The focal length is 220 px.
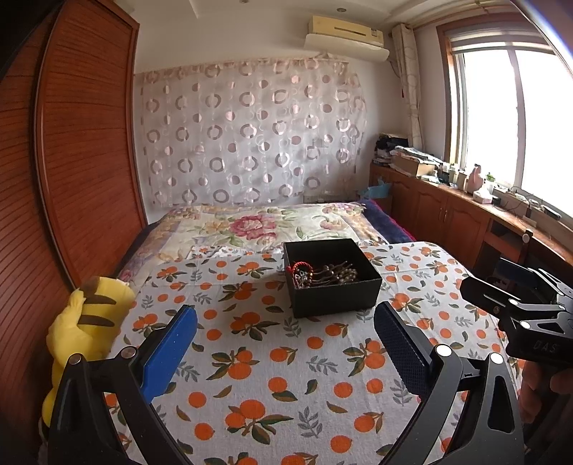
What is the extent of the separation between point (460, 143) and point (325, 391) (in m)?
2.244

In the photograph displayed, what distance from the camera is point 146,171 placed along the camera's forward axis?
1.825 meters

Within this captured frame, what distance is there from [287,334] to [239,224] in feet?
3.442

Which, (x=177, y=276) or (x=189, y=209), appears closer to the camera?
(x=177, y=276)

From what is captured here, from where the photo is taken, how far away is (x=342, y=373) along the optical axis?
0.718ft

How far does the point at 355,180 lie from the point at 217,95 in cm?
164.2

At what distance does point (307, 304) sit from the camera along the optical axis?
288 millimetres

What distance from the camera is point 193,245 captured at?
101.0cm

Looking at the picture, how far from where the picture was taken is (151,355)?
62mm

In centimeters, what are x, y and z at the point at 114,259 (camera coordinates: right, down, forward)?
(-82.6, 7.9, 82.4)

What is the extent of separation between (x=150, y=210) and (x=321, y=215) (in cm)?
180.0

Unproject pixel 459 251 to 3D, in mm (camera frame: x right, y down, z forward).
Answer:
(1183, 55, 1166)

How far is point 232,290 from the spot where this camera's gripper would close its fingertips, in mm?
245

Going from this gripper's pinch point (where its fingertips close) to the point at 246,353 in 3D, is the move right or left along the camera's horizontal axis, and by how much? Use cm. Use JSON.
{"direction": "left", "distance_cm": 4.9}

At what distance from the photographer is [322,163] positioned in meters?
2.107

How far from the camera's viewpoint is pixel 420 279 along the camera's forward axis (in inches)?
14.39

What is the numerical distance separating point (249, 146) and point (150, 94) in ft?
3.947

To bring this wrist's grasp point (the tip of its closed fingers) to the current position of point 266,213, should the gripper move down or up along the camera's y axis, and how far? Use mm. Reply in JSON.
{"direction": "up", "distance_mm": 223}

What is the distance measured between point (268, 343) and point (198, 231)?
1.025 meters

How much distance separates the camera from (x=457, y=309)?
0.927 feet

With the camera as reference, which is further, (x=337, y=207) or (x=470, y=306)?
(x=337, y=207)

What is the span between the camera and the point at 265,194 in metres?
2.186

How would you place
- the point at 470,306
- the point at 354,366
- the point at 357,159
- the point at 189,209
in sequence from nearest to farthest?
1. the point at 354,366
2. the point at 470,306
3. the point at 189,209
4. the point at 357,159

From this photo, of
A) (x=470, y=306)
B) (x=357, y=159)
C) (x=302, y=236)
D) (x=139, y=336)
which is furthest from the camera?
(x=357, y=159)

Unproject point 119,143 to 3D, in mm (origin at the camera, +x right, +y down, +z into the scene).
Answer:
(-886, -531, 833)

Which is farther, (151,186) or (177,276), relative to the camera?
(151,186)

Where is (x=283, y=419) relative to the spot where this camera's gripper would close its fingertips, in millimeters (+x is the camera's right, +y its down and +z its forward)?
(-3, 143, 40)
